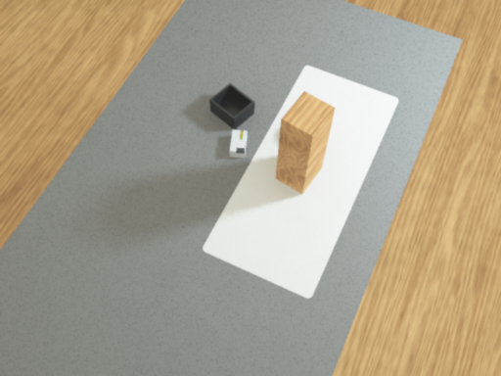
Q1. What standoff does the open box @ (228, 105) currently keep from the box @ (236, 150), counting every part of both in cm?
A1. 1.3

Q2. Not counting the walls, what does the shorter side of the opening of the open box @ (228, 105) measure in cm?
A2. 5.2

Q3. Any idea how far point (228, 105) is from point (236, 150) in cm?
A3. 12.5

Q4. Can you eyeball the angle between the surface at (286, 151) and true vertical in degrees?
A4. 0

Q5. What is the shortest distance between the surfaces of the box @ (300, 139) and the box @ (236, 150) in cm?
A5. 7.6

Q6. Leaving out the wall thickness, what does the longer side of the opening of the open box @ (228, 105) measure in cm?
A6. 6.2

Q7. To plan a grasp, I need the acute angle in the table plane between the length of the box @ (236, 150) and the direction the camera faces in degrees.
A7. 4

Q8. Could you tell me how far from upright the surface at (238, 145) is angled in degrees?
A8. 90

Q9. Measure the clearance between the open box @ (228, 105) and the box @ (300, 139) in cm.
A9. 12.6

